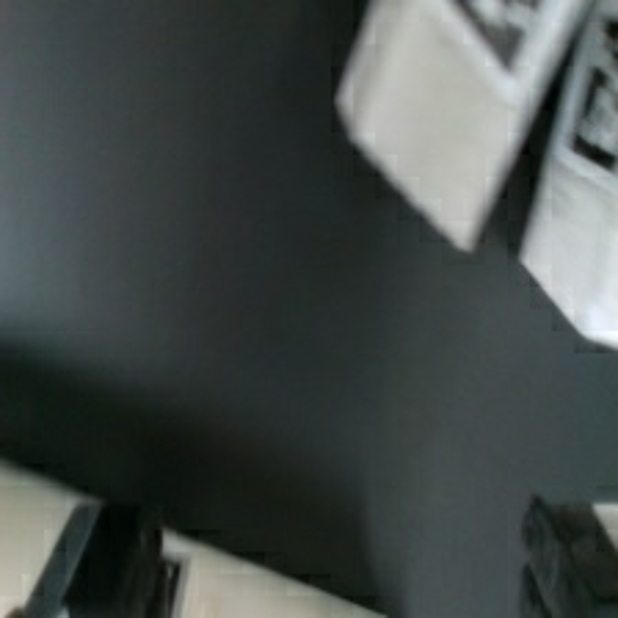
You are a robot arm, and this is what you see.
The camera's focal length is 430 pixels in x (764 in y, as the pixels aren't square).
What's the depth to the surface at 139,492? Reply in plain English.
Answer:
The surface at 139,492 has a depth from the camera of 14.0 cm.
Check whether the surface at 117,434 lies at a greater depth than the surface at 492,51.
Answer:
yes
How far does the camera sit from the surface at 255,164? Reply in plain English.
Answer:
Looking through the camera, the surface at 255,164 is about 12.1 cm away.
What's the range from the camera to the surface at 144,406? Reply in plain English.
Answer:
In this image, the depth of the surface at 144,406 is roughly 13.4 cm.
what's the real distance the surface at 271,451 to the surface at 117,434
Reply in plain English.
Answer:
The straight-line distance between the surface at 271,451 and the surface at 117,434 is 4.8 cm.
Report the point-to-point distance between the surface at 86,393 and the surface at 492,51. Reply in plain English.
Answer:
distance from the surface at 86,393 to the surface at 492,51 is roughly 12.1 cm
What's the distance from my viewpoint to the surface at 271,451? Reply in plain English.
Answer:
Looking through the camera, the surface at 271,451 is about 14.0 cm away.
